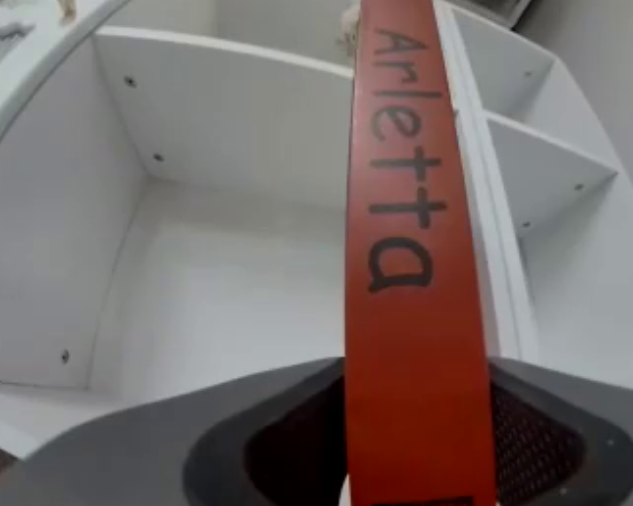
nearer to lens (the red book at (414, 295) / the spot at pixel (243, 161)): red book at (414, 295)
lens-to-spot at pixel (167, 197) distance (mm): 449
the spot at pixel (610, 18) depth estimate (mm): 442
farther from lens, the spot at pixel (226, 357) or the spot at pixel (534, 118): spot at pixel (534, 118)
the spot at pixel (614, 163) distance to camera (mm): 283
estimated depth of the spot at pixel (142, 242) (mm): 424
